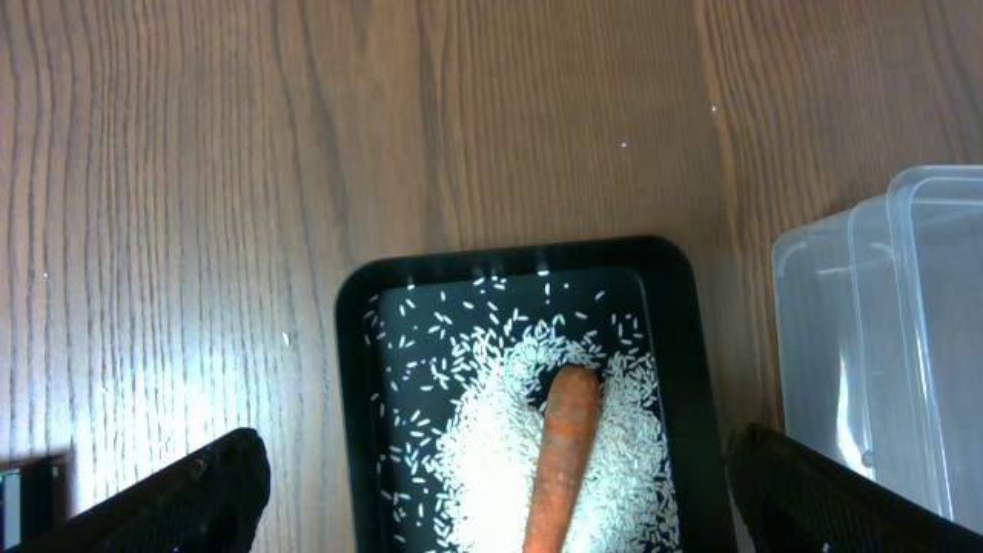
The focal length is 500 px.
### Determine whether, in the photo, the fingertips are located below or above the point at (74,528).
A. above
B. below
A

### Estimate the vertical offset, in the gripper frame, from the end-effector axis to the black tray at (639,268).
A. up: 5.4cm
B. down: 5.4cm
B

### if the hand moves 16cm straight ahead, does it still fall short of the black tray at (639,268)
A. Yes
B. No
A

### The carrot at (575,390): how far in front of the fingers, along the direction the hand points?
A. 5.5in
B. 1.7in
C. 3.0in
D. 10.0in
A

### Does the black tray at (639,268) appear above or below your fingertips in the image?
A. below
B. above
B

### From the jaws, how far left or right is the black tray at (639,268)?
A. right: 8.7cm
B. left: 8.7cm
A

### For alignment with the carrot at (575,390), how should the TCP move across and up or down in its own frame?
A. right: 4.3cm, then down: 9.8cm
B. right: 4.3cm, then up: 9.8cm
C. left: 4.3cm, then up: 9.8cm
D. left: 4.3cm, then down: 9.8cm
A

